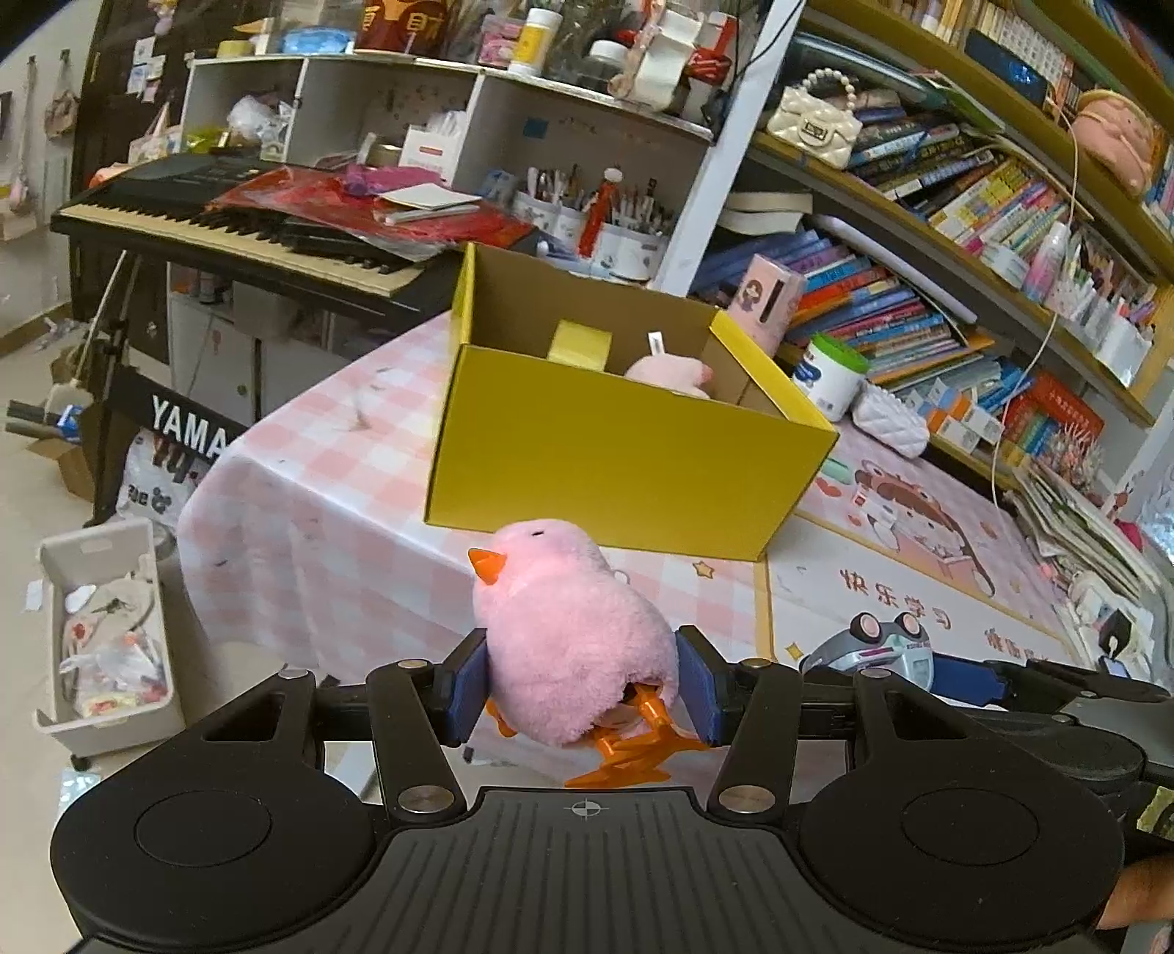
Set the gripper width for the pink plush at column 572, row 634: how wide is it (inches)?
~1.7 inches

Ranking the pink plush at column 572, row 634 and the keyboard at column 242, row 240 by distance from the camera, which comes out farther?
the keyboard

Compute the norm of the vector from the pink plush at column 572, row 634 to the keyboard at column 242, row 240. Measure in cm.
~75.3 centimeters

